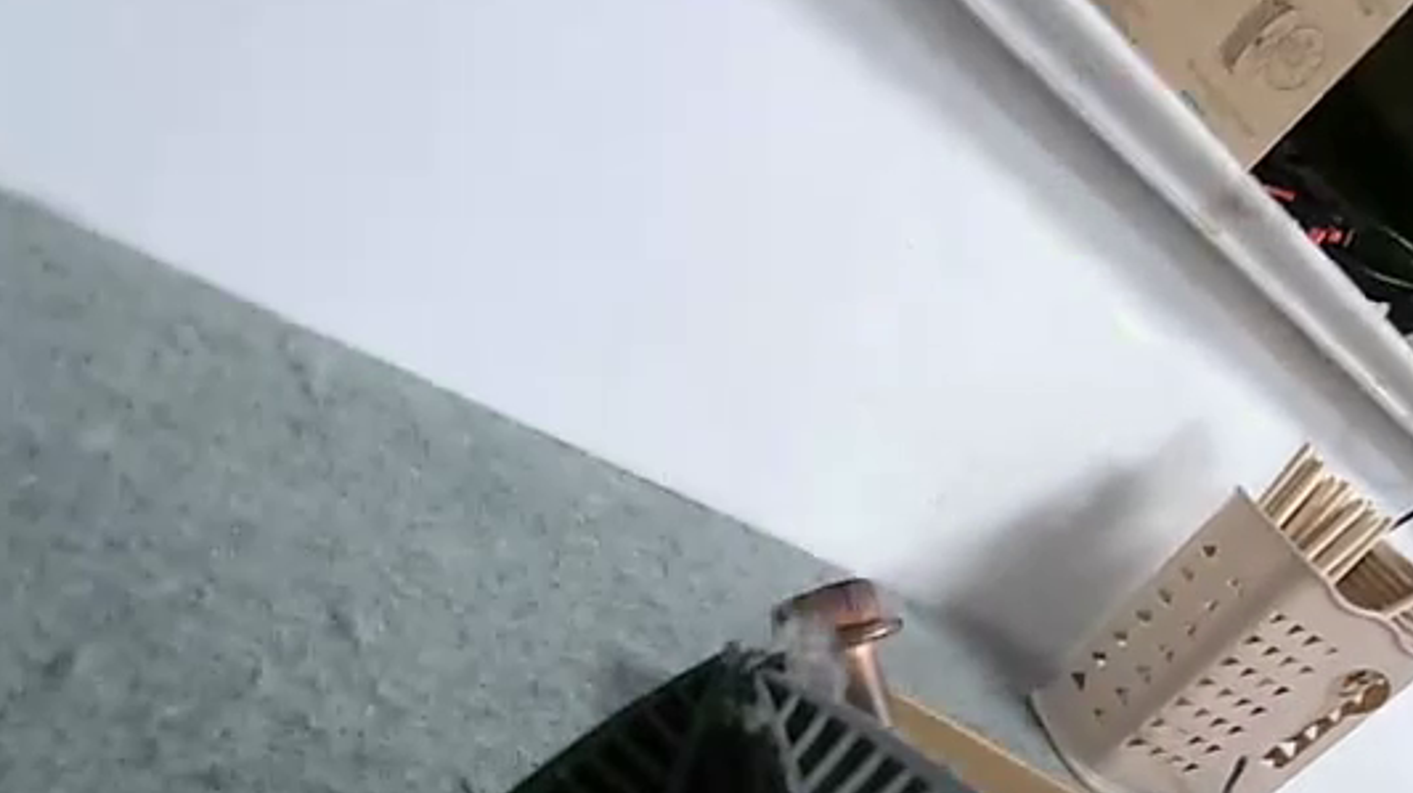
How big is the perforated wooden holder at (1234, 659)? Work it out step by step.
Real size ≈ 15.8 cm
Edge pixels: (1108, 789), (1332, 581)
Size in pixels = sqrt((1332 - 1108)^2 + (789 - 581)^2) = 306 px
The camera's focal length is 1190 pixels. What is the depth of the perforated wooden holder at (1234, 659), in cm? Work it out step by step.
Distance = focal length * real size / size in pixels = 1190 * 15.8 / 306 = 61.4 cm
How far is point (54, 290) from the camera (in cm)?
35.6
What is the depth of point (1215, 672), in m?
0.600
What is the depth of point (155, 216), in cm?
40.1
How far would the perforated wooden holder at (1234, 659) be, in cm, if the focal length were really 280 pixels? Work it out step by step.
Distance = focal length * real size / size in pixels = 280 * 15.8 / 306 = 14.5 cm
